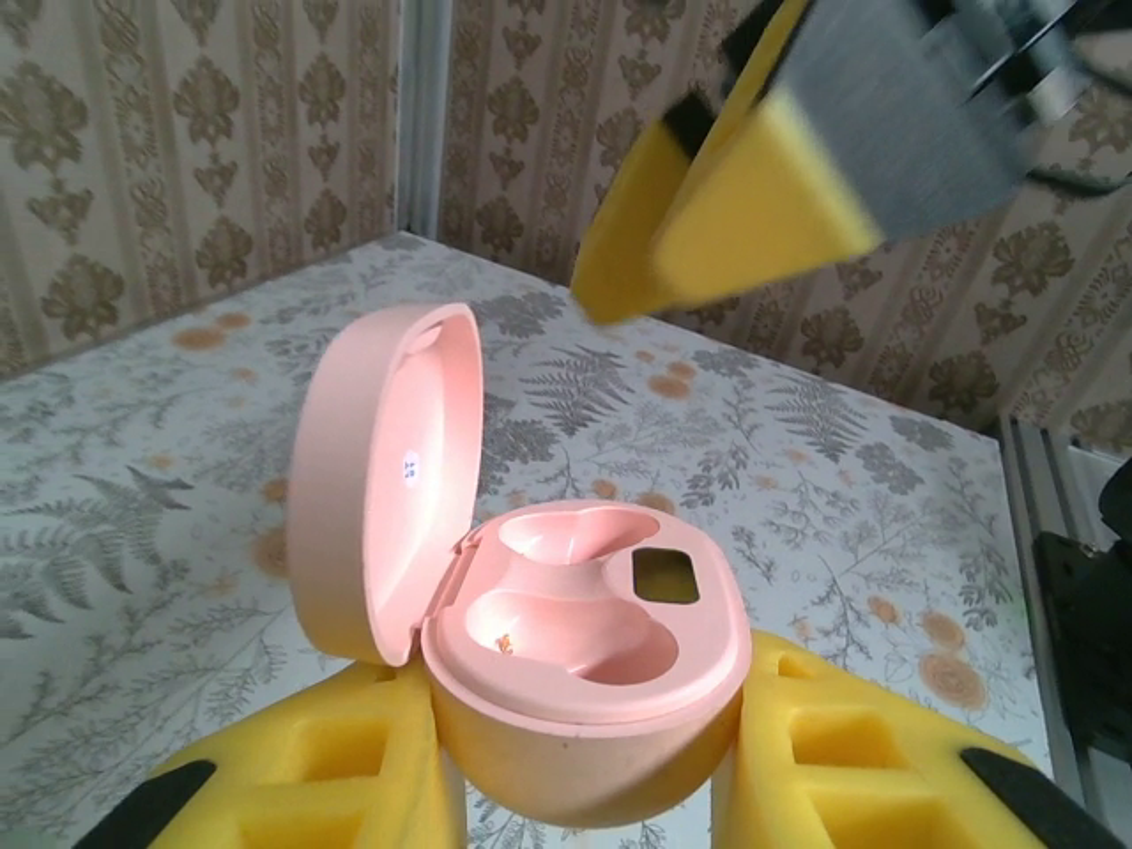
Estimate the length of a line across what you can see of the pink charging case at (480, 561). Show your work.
Real span ≈ 5.7 cm
Opposite edges: (308, 398), (707, 777)
Apparent span = √((707 - 308)² + (777 - 398)²) = 550 px
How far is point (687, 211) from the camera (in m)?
0.133
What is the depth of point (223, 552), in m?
0.394
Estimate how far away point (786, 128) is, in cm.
12.0
